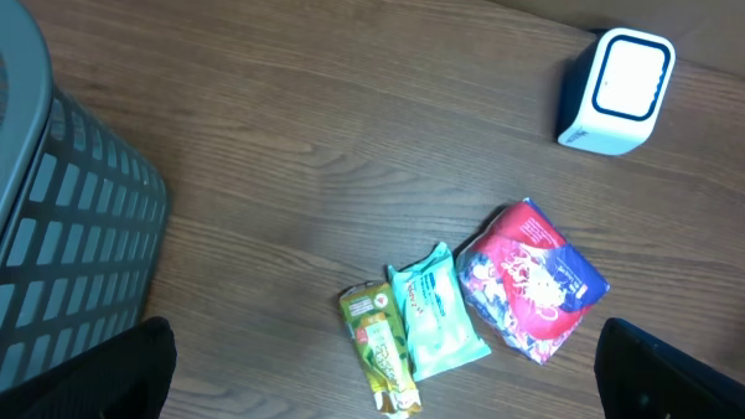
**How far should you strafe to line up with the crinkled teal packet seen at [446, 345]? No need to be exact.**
Right 3 inches.

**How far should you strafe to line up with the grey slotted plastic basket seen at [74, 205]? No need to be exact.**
Left 8 inches.

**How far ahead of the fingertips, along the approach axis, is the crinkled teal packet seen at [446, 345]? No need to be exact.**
10 inches.

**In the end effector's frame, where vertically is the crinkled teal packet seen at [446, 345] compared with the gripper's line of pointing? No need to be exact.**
Down 10 inches.

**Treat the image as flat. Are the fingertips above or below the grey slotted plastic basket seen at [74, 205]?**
Below.

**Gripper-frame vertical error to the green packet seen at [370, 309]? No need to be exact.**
Down 8 inches.

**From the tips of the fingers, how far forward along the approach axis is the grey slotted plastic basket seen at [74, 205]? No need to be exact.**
6 inches.

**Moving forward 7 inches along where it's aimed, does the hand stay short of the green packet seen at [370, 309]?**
Yes.

